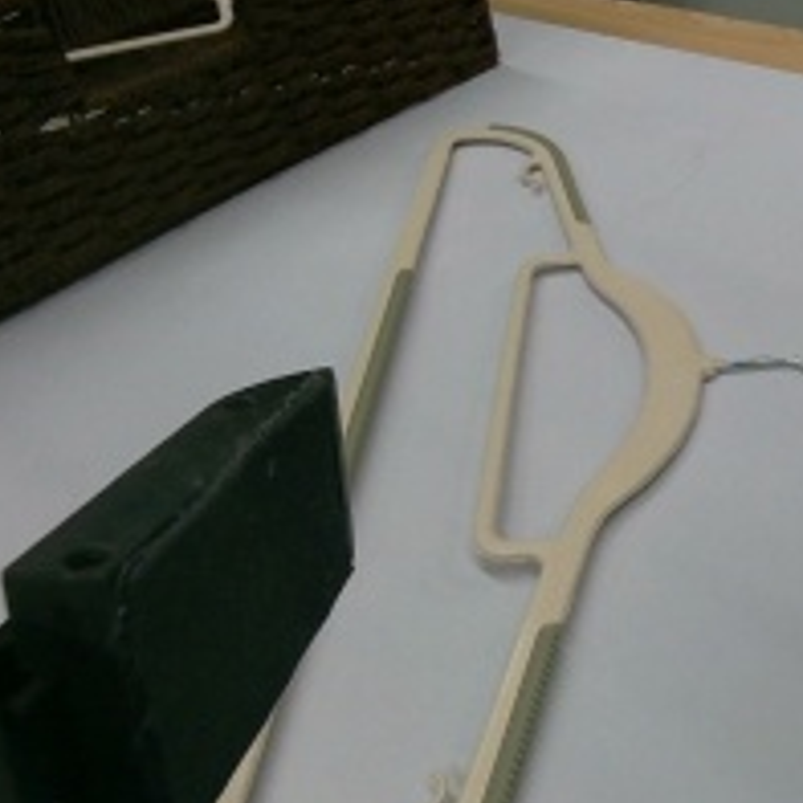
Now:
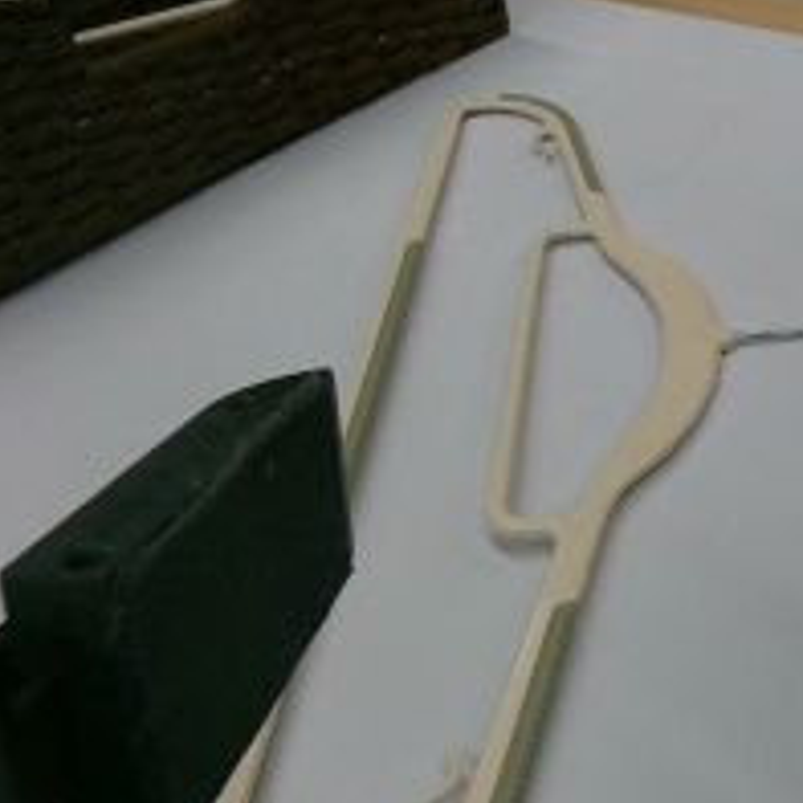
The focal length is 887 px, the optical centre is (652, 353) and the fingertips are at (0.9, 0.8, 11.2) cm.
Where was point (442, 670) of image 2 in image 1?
[430, 690]
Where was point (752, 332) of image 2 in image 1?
[733, 360]
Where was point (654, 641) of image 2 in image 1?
[637, 661]
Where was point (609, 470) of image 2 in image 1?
[594, 495]
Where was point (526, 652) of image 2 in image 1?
[512, 672]
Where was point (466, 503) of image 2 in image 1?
[454, 528]
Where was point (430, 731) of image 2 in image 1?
[418, 750]
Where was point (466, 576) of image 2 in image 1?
[454, 599]
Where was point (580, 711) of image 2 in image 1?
[565, 729]
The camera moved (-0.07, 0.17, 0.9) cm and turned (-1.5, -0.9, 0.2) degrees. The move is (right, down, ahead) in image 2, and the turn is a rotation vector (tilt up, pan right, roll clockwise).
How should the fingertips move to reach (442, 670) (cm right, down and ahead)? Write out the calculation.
In image 1: (430, 690)
Lens distortion: small
Corrected for the turn = (430, 690) rotated by (1.5, 0.9, -0.2) degrees = (448, 663)
Disparity in y = 663 − 670 = -7 px, too small to triangulate
Depth by eye ≈ 22.5 cm
Right of the camera = (x − centre x) × depth / focal length = (442 − 652) × 22.5 / 887 = -5.3 cm
Down from the camera = (y − centre y) × depth / focal length = (670 − 353) × 22.5 / 887 = 8.0 cm
Offset = (right, down, depth) − fingertips = (-5.3, 8.0, 22.5) − (0.9, 0.8, 11.2) = (-6.2, 7.2, 11.3) cm
Between the fingers? no
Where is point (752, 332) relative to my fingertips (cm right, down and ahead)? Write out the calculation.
In image 1: (733, 360)
Lens distortion: small
Corrected for the turn = (733, 360) rotated by (1.5, 0.9, -0.2) degrees = (747, 336)
Disparity in x = 747 − 752 = -5 px, too small to triangulate
Depth by eye ≈ 30.3 cm
Right of the camera = (x − centre x) × depth / focal length = (752 − 652) × 30.3 / 887 = 3.4 cm
Down from the camera = (y − centre y) × depth / focal length = (332 − 353) × 30.3 / 887 = -0.7 cm
Offset = (right, down, depth) − fingertips = (3.4, -0.7, 30.3) − (0.9, 0.8, 11.2) = (2.5, -1.5, 19.1) cm
Between the fingers? no
